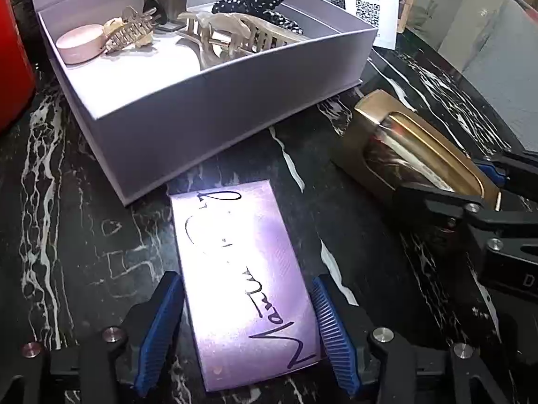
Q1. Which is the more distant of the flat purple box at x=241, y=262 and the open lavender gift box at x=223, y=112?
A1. The open lavender gift box.

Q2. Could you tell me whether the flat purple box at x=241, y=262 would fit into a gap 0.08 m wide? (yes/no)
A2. Yes.

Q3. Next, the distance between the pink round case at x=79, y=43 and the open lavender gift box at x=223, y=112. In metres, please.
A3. 0.169 m.

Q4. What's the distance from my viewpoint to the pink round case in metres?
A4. 0.193 m.

